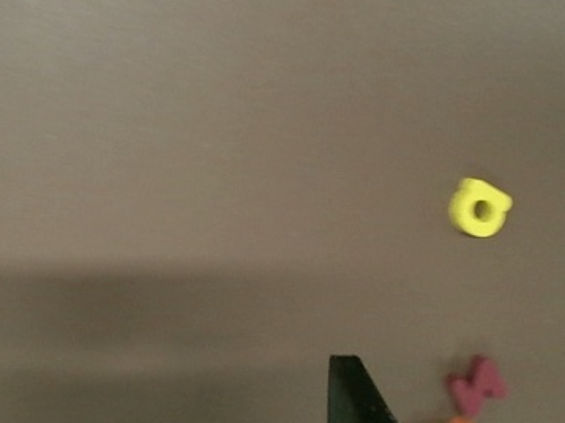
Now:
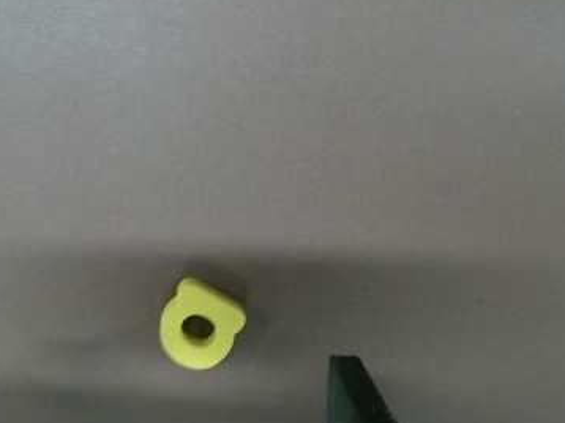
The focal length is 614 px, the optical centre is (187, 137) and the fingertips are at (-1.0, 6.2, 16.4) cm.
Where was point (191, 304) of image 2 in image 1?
[477, 193]
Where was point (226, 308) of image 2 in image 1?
[500, 194]
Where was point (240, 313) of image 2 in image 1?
[508, 197]
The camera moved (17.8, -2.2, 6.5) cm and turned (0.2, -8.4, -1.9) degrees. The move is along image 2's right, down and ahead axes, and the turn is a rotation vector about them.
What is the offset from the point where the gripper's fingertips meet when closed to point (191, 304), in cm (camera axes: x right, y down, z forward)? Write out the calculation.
Same point in image 1: (477, 193)
Lens distortion: small
Corrected for the turn = (477, 193) rotated by (-0.2, 8.4, 1.9) degrees = (594, 212)
Shift in x = 594 - 191 = 403 px
Pixels from centre = 594 - 187 = 407 px
Depth = (focal length * move right - pixels from centre * move ahead) / shift = (614 * 17.8 - 407 * 6.5) / 403 = (10929.2 - 2645.5) / 403 = 8283.7 / 403 = 20.6 cm
Right of the camera = (x - centre x) * depth / focal length = (191 - 187) * 20.6 / 614 = 0.1 cm
Down from the camera = (y - centre y) * depth / focal length = (304 - 137) * 20.6 / 614 = 5.6 cm
Offset = (right, down, depth) - fingertips = (0.1, 5.6, 20.6) - (-1.0, 6.2, 16.4) = (1.1, -0.6, 4.2) cm
Would the fingertips close on that exact spot? no
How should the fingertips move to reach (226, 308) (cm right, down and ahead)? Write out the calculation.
Same point in image 1: (500, 194)
Lens distortion: small
Corrected for the turn = (500, 194) rotated by (-0.2, 8.4, 1.9) degrees = (621, 214)
Shift in x = 621 - 226 = 395 px
Pixels from centre = 621 - 187 = 434 px
Depth = (focal length * move right - pixels from centre * move ahead) / shift = (614 * 17.8 - 434 * 6.5) / 395 = (10929.2 - 2821) / 395 = 8108.2 / 395 = 20.5 cm
Right of the camera = (x - centre x) * depth / focal length = (226 - 187) * 20.5 / 614 = 1.3 cm
Down from the camera = (y - centre y) * depth / focal length = (308 - 137) * 20.5 / 614 = 5.7 cm
Offset = (right, down, depth) - fingertips = (1.3, 5.7, 20.5) - (-1.0, 6.2, 16.4) = (2.3, -0.5, 4.1) cm
Would the fingertips close on that exact spot? no
